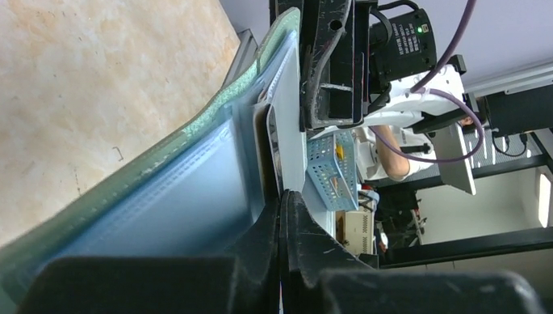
Pick the nearer of point (11, 227) and point (401, 217). point (11, 227)
What distance separates point (126, 105) from point (428, 218)? A rough figure will do. roughly 5.7 metres
What's the depth to point (126, 105)? A rough figure will do. roughly 0.4 metres
